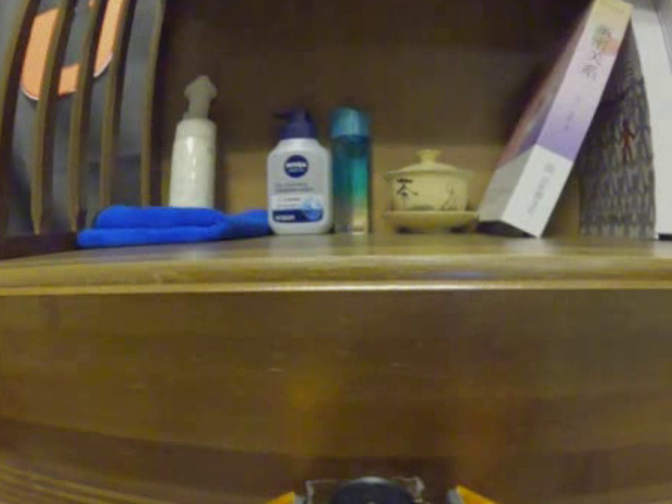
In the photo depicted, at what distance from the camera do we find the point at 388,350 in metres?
0.138

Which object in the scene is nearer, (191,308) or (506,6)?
(191,308)

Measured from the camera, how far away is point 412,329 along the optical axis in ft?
0.449

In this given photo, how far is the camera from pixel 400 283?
13.9cm

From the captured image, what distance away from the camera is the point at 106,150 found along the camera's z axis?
0.485m

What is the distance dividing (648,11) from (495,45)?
21.3cm

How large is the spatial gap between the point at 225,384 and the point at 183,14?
582mm

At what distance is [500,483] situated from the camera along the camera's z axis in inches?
5.35

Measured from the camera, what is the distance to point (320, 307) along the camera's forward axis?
0.462 feet

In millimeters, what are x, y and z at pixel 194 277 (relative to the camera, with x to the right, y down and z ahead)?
(-44, 8, 147)

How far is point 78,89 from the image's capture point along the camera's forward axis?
0.435 m

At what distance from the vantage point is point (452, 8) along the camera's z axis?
48.2cm

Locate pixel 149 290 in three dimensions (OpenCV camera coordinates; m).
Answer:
(-0.059, 0.012, 0.146)

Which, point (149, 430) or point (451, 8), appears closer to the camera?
point (149, 430)

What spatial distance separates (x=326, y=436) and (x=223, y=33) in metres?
0.558

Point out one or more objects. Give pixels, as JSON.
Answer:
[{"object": "white pump bottle", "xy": [298, 180]}, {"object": "white spray bottle", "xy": [195, 156]}, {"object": "countertop", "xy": [393, 263]}, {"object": "folded blue cloth", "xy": [164, 225]}]

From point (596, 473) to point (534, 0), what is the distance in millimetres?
556

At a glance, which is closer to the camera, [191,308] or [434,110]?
[191,308]
